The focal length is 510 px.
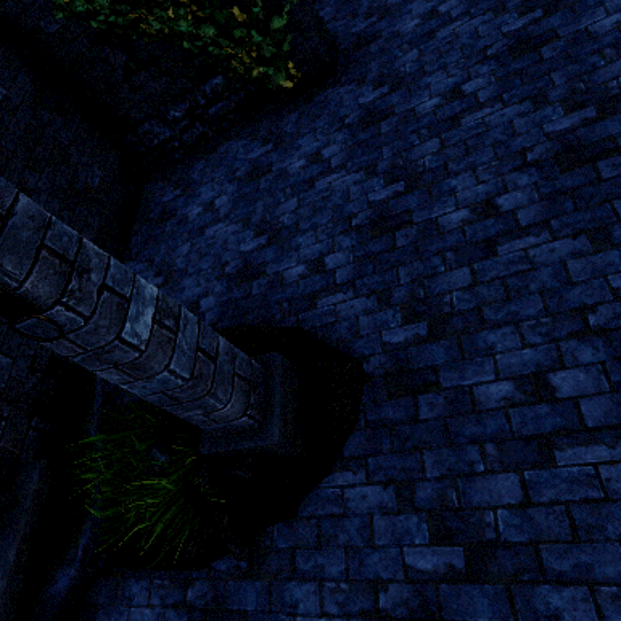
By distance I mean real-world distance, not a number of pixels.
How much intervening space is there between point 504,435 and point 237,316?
8.56 ft

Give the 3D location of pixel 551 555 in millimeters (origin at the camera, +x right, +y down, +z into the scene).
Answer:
(1223, 1263, 3030)

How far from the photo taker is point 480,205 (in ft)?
14.1

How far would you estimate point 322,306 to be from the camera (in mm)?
4589

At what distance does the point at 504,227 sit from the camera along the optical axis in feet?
13.4

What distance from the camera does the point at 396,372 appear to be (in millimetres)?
3952

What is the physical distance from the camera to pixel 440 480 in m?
3.46

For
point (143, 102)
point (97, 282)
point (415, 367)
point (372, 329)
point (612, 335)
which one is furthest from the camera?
point (143, 102)

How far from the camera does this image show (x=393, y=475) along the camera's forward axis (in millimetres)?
3612

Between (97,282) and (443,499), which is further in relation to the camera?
(443,499)

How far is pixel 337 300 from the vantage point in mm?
4544

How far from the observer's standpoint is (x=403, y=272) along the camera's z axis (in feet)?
14.2

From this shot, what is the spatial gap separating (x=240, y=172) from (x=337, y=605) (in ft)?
15.3

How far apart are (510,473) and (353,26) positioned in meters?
5.72

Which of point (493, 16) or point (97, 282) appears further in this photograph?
point (493, 16)

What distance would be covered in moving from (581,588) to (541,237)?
2.16 m

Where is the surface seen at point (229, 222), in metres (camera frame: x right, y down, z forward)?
(-0.97, -1.04, 5.89)

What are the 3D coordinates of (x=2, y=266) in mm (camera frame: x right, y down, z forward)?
(-1386, -199, 2130)

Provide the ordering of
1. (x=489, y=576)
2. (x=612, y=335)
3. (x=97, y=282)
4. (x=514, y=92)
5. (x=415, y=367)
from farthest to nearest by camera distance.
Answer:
(x=514, y=92), (x=415, y=367), (x=612, y=335), (x=489, y=576), (x=97, y=282)

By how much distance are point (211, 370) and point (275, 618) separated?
168cm

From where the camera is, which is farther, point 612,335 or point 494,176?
point 494,176

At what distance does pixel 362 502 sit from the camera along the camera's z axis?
362cm

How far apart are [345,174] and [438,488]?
123 inches
